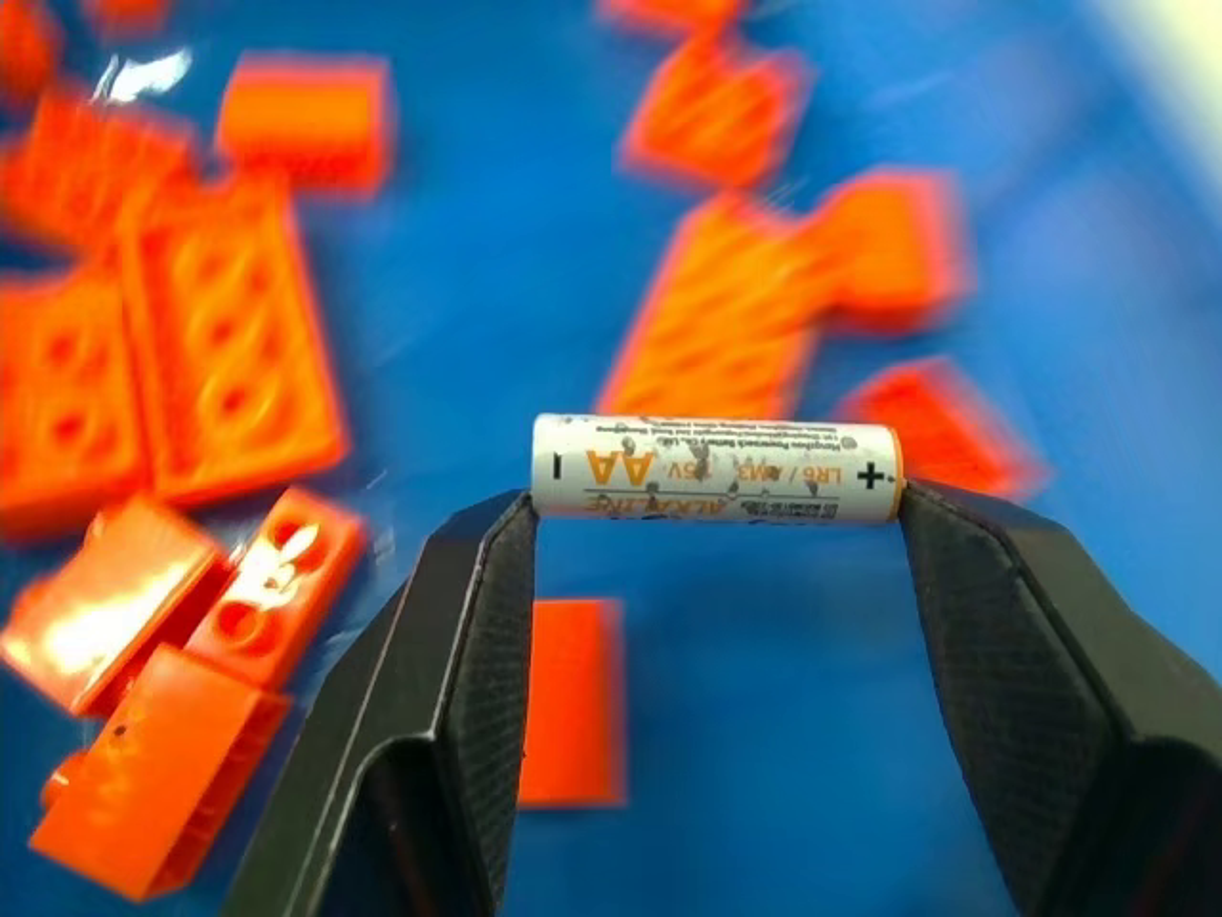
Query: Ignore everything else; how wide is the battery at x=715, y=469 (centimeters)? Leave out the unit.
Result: 1.3
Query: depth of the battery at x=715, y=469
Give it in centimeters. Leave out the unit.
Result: 9.7
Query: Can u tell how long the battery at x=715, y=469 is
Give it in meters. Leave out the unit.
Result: 0.049
